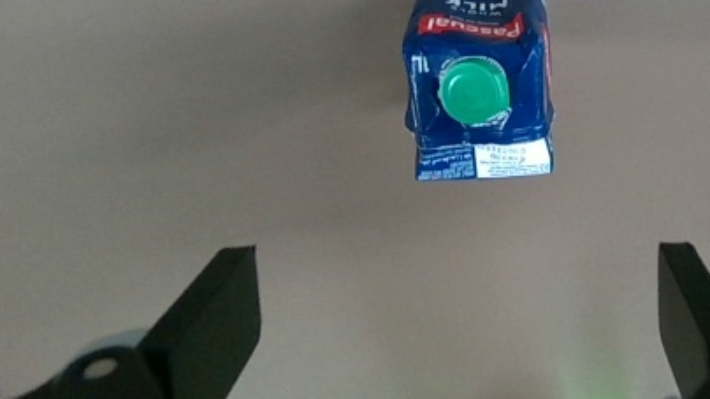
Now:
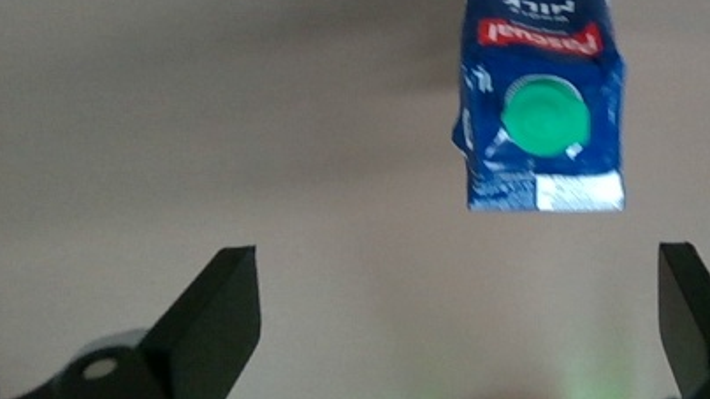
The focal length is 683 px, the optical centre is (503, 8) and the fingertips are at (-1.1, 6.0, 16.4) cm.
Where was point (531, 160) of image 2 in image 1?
[467, 131]
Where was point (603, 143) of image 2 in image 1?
[527, 111]
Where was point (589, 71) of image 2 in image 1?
[513, 51]
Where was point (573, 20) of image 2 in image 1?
[505, 13]
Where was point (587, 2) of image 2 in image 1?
out of view
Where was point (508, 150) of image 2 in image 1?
[445, 122]
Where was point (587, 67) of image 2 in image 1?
[512, 48]
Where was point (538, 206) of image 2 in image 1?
[477, 174]
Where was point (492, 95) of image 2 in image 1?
[429, 75]
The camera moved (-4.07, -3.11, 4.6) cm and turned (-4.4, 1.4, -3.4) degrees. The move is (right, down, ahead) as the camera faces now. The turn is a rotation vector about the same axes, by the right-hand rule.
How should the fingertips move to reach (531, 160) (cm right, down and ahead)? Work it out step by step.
Match in image 1: (467, 131)
Lens distortion: small
With the camera's turn undone = (467, 131) rotated by (4.4, -1.4, 3.4) degrees = (445, 75)
Parallax in x = 445 - 531 = -86 px
Pixels from centre = 445 - 503 = -58 px
Depth = (focal length * move right - pixels from centre * move ahead) / parallax = (683 * (-4.07) - (-58) * 4.6) / (-86) = (-2779.81 - (-266.8)) / (-86) = -2513.01 / (-86) = 29.2 cm
Right of the camera = (x - centre x) * depth / focal length = (531 - 503) * 29.2 / 683 = 1.2 cm
Down from the camera = (y - centre y) * depth / focal length = (160 - 8) * 29.2 / 683 = 6.5 cm
Offset = (right, down, depth) - fingertips = (1.2, 6.5, 29.2) - (-1.1, 6.0, 16.4) = (2.3, 0.5, 12.8) cm
Would closing now pinch that exact spot? no
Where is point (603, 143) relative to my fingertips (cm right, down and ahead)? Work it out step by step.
Match in image 1: (527, 111)
Lens distortion: small
With the camera's turn undone = (527, 111) rotated by (4.4, -1.4, 3.4) degrees = (506, 59)
Parallax in x = 506 - 603 = -97 px
Pixels from centre = 506 - 503 = 3 px
Depth = (focal length * move right - pixels from centre * move ahead) / parallax = (683 * (-4.07) - 3 * 4.6) / (-97) = (-2779.81 - 13.8) / (-97) = -2793.61 / (-97) = 28.8 cm
Right of the camera = (x - centre x) * depth / focal length = (603 - 503) * 28.8 / 683 = 4.2 cm
Down from the camera = (y - centre y) * depth / focal length = (143 - 8) * 28.8 / 683 = 5.7 cm
Offset = (right, down, depth) - fingertips = (4.2, 5.7, 28.8) - (-1.1, 6.0, 16.4) = (5.3, -0.3, 12.4) cm
Would closing now pinch that exact spot? no
